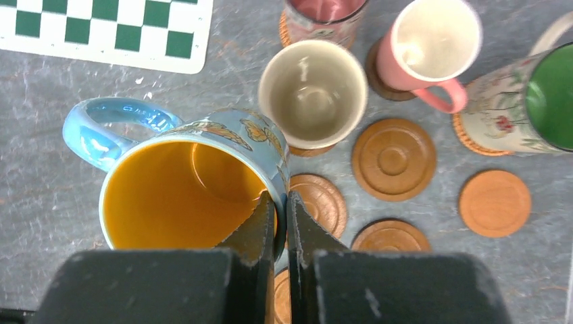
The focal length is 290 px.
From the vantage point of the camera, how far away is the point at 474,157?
38.5 cm

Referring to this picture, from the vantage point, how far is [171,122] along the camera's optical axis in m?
0.164

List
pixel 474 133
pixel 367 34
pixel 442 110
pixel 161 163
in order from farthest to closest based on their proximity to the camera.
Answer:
pixel 367 34
pixel 474 133
pixel 442 110
pixel 161 163

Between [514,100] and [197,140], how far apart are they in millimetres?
305

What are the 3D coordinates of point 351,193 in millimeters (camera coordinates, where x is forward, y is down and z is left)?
(398, 41, -90)

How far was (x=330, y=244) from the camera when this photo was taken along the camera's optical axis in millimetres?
82

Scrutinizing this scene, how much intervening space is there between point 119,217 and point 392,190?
33.2 cm

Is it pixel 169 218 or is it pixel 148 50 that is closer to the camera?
pixel 169 218

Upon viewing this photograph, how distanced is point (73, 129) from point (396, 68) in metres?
0.278

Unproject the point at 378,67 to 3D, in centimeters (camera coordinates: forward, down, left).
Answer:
(35.0, -11.6, -11.2)

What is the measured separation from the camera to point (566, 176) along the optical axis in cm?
38.0

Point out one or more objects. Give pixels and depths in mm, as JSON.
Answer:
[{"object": "pink cup", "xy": [432, 44], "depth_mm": 338}, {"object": "half-hidden coaster", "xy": [323, 202], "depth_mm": 392}, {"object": "bare brown coaster", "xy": [393, 159], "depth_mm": 386}, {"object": "blue-handled mug", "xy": [176, 196], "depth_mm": 176}, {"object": "green-lined cup", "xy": [540, 101], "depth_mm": 358}, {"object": "cream cup", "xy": [313, 91], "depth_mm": 377}]

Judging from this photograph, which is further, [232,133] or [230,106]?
[230,106]

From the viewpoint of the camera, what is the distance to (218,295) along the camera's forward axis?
0.032m

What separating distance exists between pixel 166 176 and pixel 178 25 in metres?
0.312

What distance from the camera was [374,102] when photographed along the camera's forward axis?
389 mm

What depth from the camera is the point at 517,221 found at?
0.381m

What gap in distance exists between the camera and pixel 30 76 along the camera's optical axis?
41.6cm
